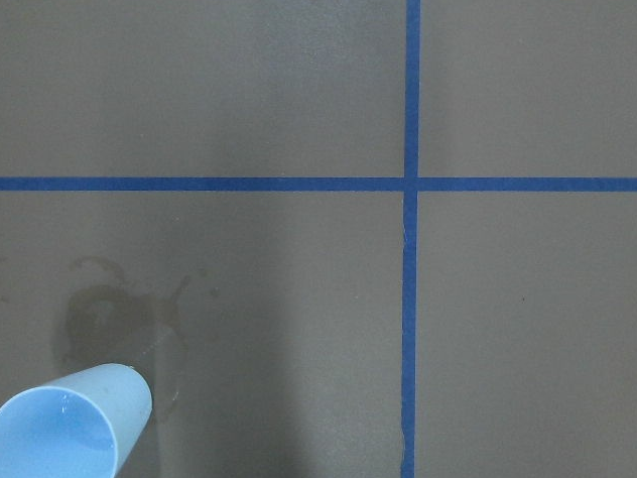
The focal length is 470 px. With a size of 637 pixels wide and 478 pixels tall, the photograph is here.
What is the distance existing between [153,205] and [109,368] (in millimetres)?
119

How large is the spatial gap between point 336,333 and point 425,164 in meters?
0.140

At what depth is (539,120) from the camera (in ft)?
1.104

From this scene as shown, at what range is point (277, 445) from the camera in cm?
34.6

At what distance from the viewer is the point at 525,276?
0.341 m

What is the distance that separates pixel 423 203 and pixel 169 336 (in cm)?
21.1

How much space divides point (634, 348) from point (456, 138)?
0.203 meters

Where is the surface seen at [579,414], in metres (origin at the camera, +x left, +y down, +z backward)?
(-0.193, 0.130, -0.344)

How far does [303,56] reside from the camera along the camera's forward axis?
336mm

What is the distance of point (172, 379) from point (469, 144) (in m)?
0.278

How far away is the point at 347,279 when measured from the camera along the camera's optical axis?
1.120 feet

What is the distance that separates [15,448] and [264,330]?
0.555 feet

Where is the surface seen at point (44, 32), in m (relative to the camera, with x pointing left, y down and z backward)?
(0.199, -0.150, -0.336)

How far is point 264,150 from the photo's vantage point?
338 millimetres

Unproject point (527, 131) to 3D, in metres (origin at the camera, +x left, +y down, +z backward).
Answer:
(-0.152, -0.078, -0.337)

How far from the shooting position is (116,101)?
0.337m

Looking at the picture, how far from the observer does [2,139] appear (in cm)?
33.9

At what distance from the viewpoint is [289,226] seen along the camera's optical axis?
340 mm
